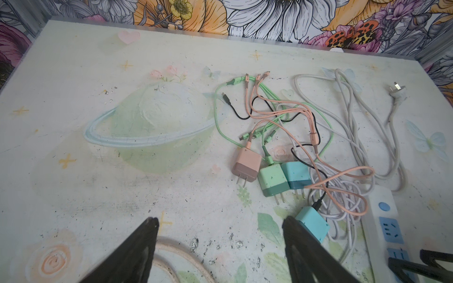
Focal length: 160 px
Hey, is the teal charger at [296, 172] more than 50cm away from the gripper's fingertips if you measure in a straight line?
no
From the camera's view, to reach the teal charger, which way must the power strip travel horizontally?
left
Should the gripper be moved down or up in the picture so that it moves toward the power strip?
down
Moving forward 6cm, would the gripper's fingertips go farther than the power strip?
no
